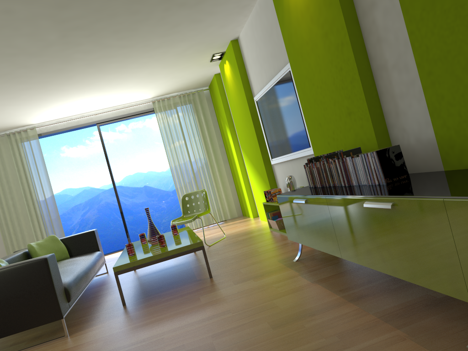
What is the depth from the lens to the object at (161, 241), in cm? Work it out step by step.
Edge pixels: (159, 234), (163, 247)
Real span across the line of sight ≈ 13.2 cm
Span in pixels = √((163 - 159)² + (247 - 234)²) = 14 px
Focal length ≈ 410 px
Depth = focal length × real span / span in pixels = 410 × 13.2 / 14 = 386.6 cm
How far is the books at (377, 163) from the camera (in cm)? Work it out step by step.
Edge pixels: (379, 149), (387, 183)
Real span across the line of sight ≈ 19.6 cm
Span in pixels = √((387 - 379)² + (183 - 149)²) = 35 px
Depth = focal length × real span / span in pixels = 410 × 19.6 / 35 = 229.6 cm
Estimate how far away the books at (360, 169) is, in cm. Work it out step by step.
Edge pixels: (354, 155), (363, 184)
Real span across the line of sight ≈ 19.8 cm
Span in pixels = √((363 - 354)² + (184 - 155)²) = 30 px
Depth = focal length × real span / span in pixels = 410 × 19.8 / 30 = 270.6 cm
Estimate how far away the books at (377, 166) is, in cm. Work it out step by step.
Edge pixels: (370, 152), (381, 184)
Real span across the line of sight ≈ 20.2 cm
Span in pixels = √((381 - 370)² + (184 - 152)²) = 34 px
Depth = focal length × real span / span in pixels = 410 × 20.2 / 34 = 243.6 cm
